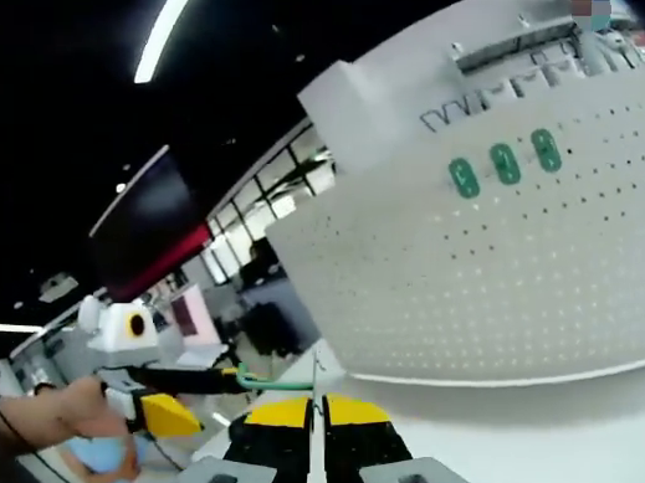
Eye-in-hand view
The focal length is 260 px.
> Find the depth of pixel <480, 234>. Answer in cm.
Depth: 26.3 cm.
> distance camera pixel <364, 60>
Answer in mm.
Somewhere near 2463 mm.
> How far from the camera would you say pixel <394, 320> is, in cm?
About 39.2 cm.
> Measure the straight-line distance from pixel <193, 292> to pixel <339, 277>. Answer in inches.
Just about 24.0 in.
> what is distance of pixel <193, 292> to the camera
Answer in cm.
The depth is 80.7 cm.
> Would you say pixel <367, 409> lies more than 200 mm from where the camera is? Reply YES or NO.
NO.
